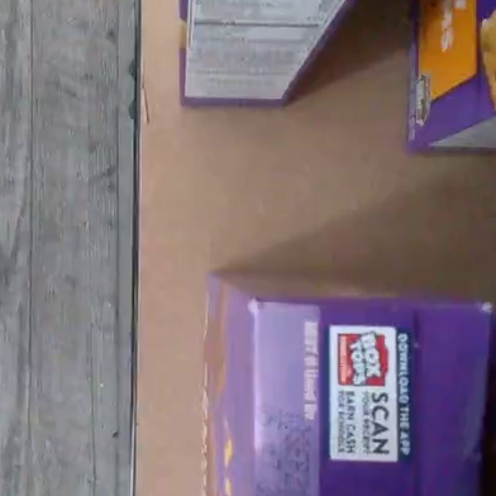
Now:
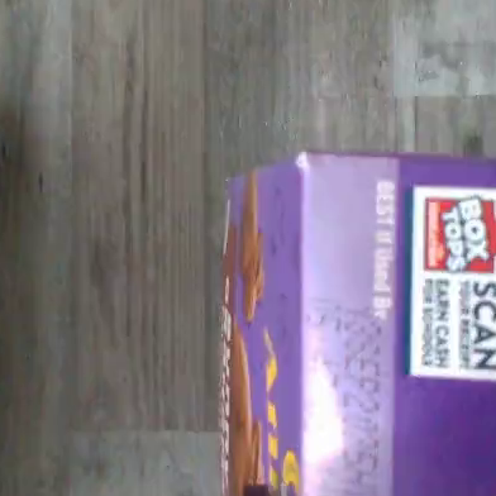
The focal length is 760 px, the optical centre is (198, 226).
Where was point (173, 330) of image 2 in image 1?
out of view
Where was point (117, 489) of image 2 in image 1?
out of view
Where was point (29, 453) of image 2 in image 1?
out of view
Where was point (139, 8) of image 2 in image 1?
out of view
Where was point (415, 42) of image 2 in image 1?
out of view
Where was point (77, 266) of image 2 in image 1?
out of view
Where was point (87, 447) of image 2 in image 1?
out of view
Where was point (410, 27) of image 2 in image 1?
out of view
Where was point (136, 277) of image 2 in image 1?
out of view
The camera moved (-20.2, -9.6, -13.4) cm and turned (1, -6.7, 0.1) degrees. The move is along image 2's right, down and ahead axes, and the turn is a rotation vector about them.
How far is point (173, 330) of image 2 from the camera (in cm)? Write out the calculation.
In image 1: out of view, so can't triangulate
Depth ≈ 57.1 cm
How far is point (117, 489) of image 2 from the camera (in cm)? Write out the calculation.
In image 1: out of view, so can't triangulate
Depth ≈ 56.9 cm
